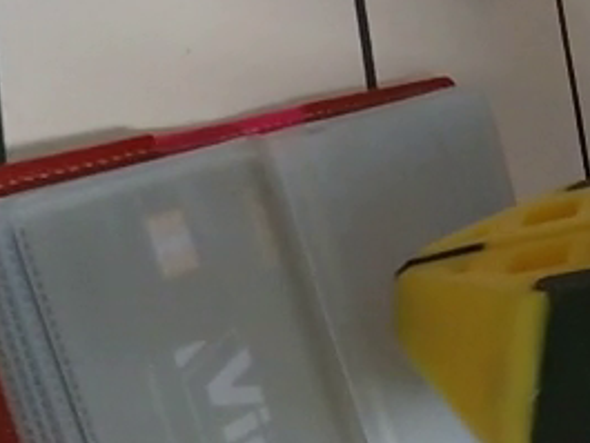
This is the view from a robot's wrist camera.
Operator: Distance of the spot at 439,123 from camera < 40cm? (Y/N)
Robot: Y
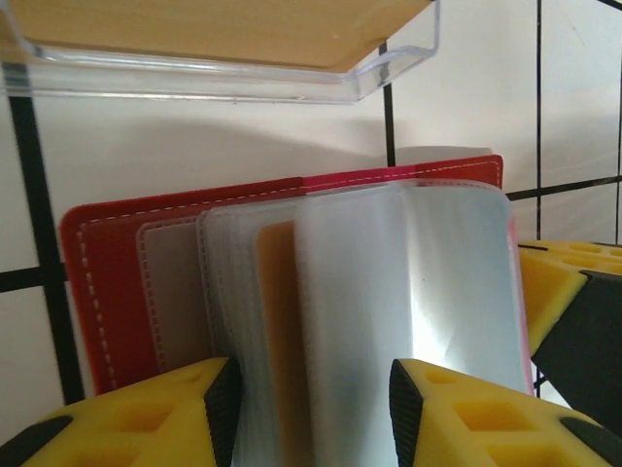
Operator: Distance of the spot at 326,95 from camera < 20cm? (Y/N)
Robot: Y
